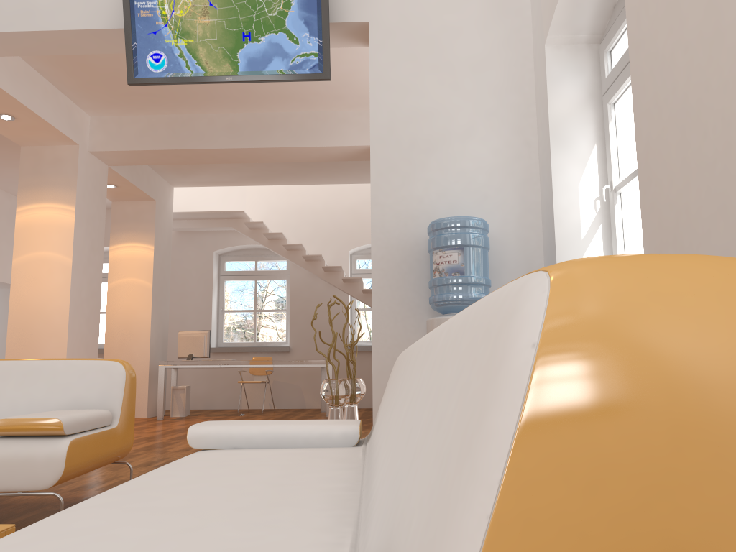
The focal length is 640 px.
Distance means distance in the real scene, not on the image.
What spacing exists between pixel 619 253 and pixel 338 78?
11.5 feet

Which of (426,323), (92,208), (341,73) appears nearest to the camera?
(426,323)

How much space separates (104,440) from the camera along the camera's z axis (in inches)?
108

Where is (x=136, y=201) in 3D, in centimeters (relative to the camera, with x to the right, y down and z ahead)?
(-325, -105, 897)

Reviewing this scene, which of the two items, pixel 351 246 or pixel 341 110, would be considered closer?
pixel 341 110

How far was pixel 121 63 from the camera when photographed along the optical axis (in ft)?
19.1

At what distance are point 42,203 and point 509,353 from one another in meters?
7.29

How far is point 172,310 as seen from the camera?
1067 centimetres

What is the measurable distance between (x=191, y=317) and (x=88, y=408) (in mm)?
7879

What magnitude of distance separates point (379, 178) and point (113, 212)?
5.96 meters

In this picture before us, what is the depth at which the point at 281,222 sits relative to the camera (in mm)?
10824

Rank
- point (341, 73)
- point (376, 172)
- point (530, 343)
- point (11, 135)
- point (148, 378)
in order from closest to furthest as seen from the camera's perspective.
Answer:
point (530, 343) → point (376, 172) → point (341, 73) → point (11, 135) → point (148, 378)

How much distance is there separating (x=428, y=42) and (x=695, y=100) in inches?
103

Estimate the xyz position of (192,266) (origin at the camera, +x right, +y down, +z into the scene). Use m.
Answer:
(-2.97, -0.16, 10.77)

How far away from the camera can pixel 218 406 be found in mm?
10407

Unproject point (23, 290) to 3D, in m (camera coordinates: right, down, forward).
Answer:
(-3.54, 0.14, 6.54)

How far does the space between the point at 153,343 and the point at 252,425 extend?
7309 millimetres

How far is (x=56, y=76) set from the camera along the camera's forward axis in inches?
239

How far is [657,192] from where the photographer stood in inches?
93.5

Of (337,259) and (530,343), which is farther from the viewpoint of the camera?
(337,259)

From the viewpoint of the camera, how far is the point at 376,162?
14.0ft

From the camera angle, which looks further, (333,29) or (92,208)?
(92,208)

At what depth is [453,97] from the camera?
4320 millimetres
